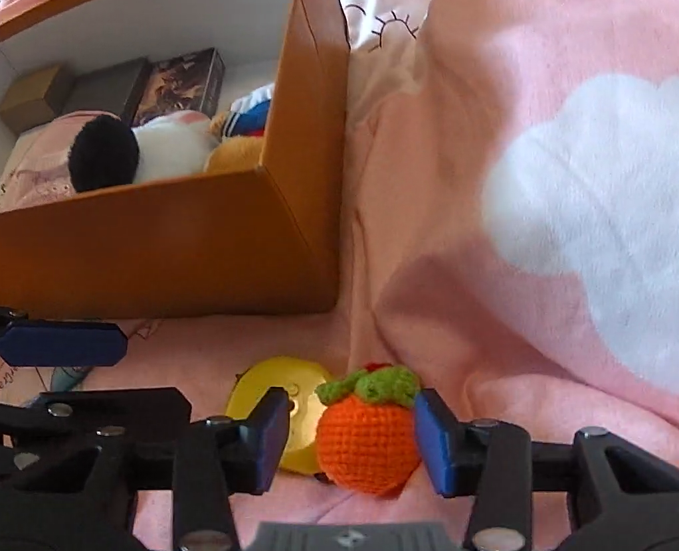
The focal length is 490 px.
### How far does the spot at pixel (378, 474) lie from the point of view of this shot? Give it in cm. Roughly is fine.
17 cm.

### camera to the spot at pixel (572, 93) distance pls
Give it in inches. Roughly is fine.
6 in.

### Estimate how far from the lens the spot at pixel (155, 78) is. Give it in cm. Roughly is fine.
35 cm.

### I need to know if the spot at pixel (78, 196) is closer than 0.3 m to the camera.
Yes.

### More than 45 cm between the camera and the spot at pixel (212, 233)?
No.

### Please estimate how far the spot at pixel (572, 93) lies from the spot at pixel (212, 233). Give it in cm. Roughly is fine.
15 cm.

